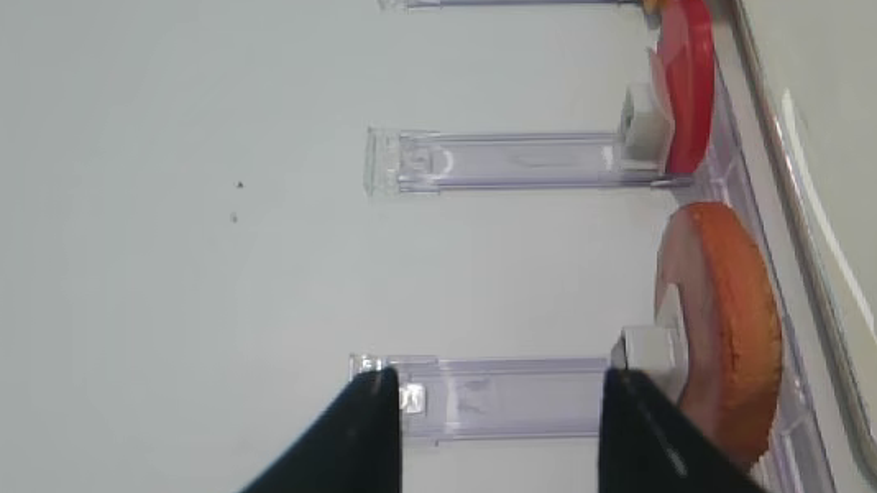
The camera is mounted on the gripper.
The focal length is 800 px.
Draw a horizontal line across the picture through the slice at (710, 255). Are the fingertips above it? No.
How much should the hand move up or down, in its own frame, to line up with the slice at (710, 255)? Down 0.037 m.
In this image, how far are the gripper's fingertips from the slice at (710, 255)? 0.157 m.
